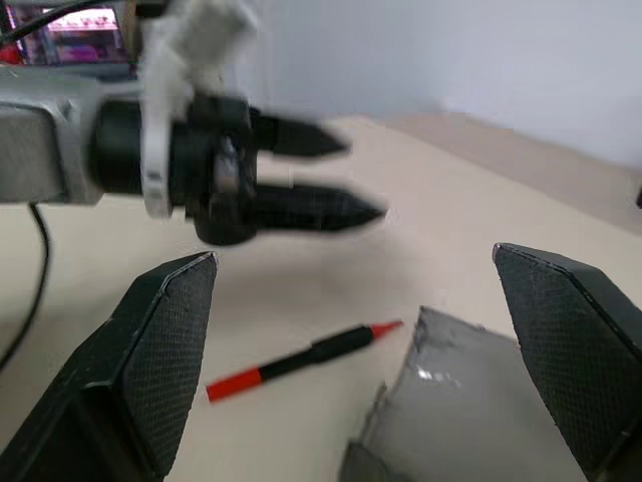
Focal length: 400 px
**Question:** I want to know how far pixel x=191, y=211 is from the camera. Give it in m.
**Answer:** about 0.203 meters

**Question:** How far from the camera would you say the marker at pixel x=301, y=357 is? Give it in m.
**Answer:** about 0.247 meters

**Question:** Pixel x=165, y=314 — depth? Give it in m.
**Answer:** about 0.071 meters

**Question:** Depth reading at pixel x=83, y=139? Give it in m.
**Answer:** about 0.179 meters

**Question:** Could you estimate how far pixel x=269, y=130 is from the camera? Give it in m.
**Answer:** about 0.240 meters

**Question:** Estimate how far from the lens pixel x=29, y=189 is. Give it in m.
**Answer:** about 0.180 meters

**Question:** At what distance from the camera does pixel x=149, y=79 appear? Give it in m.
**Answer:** about 0.167 meters

